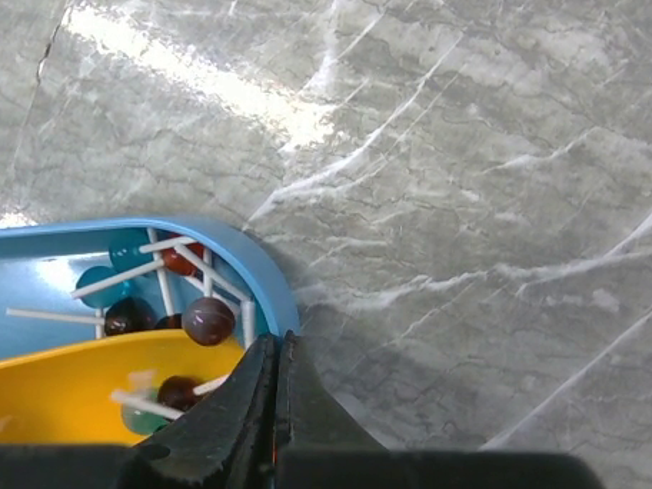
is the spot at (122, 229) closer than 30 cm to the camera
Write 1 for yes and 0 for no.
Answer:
1
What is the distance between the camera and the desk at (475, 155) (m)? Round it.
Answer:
Its depth is about 0.18 m.
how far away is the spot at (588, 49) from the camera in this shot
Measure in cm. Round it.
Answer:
I'd estimate 17 cm.
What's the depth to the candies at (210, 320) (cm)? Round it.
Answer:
Close to 16 cm.
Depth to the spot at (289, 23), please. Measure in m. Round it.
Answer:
0.18 m or so.
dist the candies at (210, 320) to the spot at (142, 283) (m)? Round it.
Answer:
I get 0.04 m.
